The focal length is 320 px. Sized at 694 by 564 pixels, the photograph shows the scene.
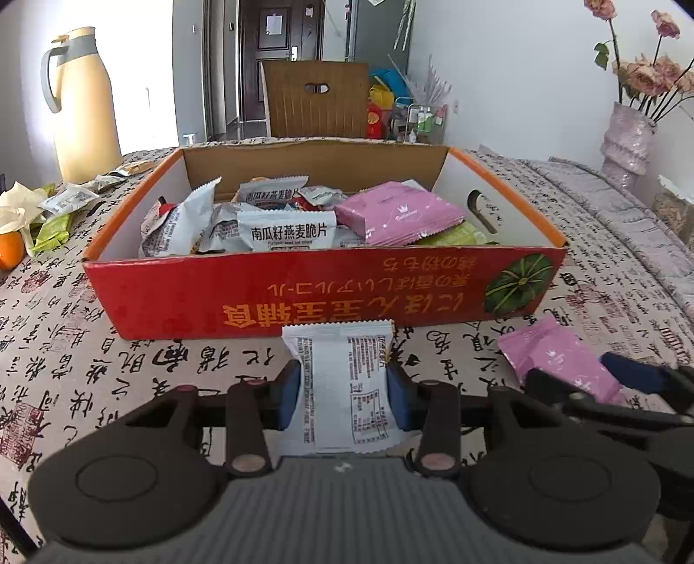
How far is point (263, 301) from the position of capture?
181 mm

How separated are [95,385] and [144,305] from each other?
70 mm

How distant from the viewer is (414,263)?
0.178 meters

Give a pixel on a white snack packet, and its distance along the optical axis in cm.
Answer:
(345,391), 12.7 cm

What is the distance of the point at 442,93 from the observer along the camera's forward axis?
5.938ft

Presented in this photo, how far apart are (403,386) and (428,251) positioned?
9.0 centimetres

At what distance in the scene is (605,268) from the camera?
311 mm

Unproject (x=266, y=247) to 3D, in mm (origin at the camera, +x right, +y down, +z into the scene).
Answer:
(-51, -27, 205)

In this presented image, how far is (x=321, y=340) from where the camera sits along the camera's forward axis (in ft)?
0.460

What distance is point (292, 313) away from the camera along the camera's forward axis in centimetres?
19.3

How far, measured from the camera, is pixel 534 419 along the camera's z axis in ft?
0.251

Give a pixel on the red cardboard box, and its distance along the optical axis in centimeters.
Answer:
(304,300), 18.6 centimeters

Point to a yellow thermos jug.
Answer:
(85, 104)

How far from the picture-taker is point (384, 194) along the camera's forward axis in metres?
0.242

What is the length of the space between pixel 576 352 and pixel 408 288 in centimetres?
12.8

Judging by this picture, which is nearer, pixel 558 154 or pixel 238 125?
pixel 558 154

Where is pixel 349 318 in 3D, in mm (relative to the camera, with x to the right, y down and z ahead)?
(3, 18, 203)

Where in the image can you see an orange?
(10, 250)

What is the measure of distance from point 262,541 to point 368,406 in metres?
0.088

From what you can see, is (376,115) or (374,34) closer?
(376,115)
